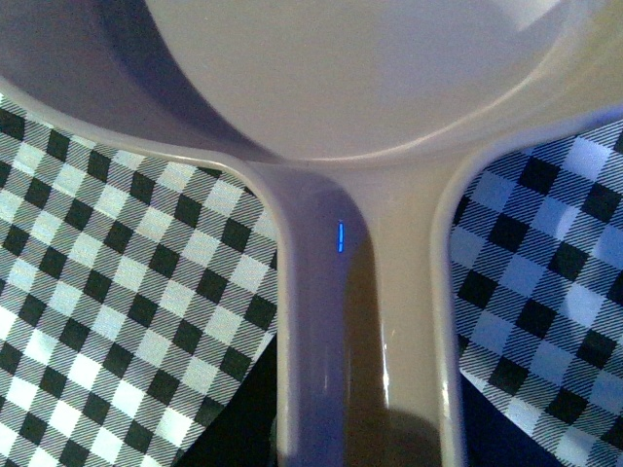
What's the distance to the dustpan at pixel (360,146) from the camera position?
Maybe 13.2 centimeters.
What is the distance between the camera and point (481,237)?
The depth is 12.5 centimeters.
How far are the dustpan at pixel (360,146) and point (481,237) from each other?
They're about 5.0 centimeters apart.
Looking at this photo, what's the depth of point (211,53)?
14.2 centimeters.
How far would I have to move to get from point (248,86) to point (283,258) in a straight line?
Roughly 9.1 centimeters in a straight line.
